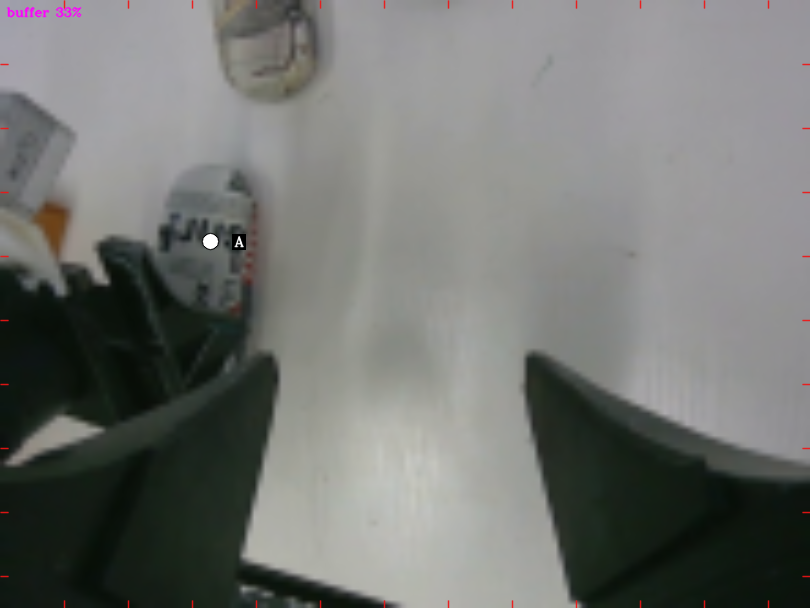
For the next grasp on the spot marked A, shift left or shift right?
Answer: left
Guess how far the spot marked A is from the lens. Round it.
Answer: 0.30 m
